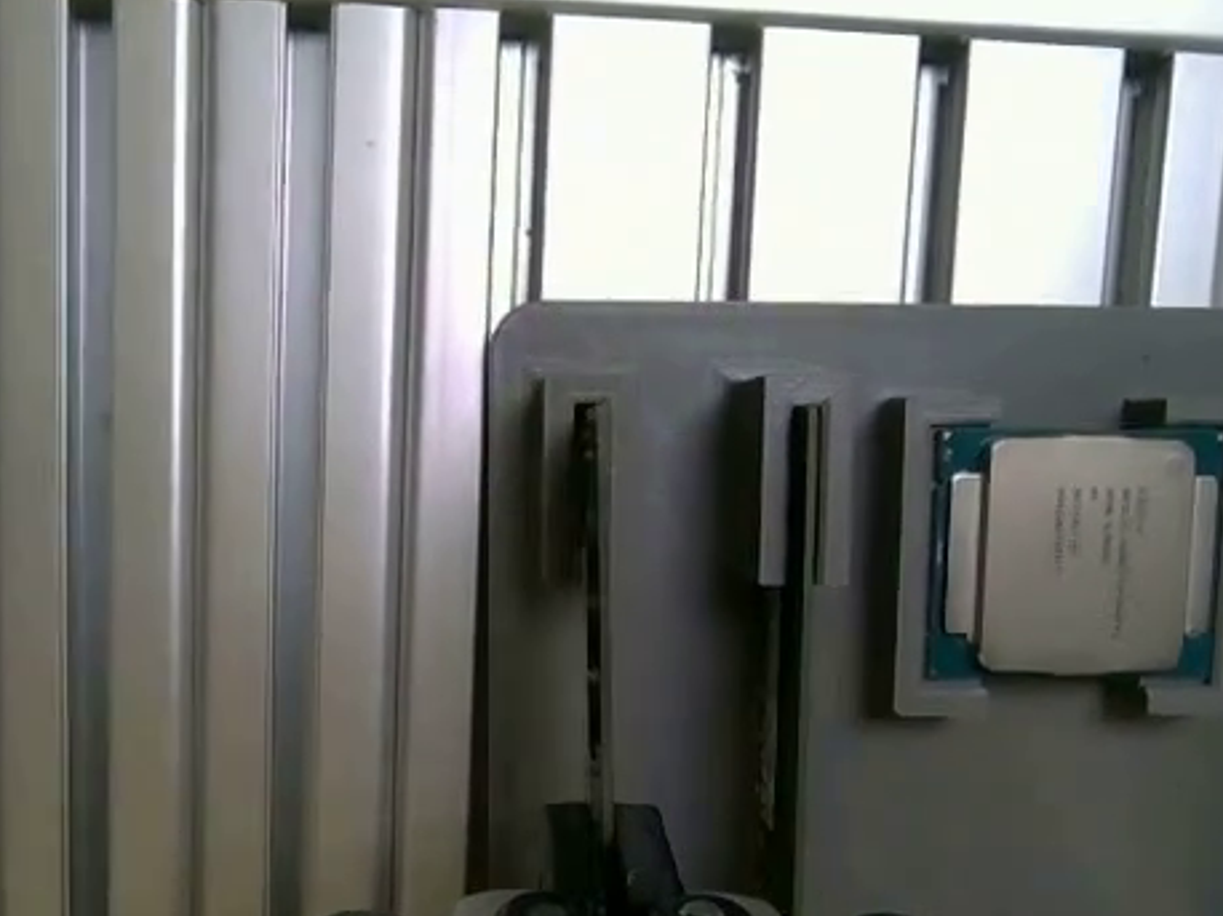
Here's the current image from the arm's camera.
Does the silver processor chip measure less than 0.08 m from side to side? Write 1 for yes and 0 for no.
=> 1
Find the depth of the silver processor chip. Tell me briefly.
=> 0.18 m, roughly.
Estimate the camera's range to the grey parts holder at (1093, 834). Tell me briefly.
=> 0.20 m from the camera.
